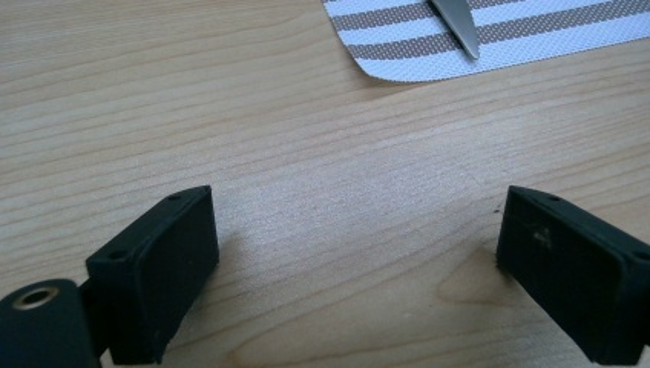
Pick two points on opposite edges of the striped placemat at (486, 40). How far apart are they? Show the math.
Real size ≈ 12.6 cm
Edge pixels: (342, 40), (629, 40)
Apparent size = 629 − 342 = 287 px
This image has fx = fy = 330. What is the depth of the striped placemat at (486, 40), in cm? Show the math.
Distance from the camera = focal length × real size ÷ apparent size = 330 × 12.6 ÷ 287 = 14.5 cm
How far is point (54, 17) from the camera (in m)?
0.152
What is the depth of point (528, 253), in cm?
7.9
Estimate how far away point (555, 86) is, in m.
0.135
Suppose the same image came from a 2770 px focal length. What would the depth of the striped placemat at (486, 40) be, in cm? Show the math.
Distance from the camera = focal length × real size ÷ apparent size = 2770 × 12.6 ÷ 287 = 121.6 cm
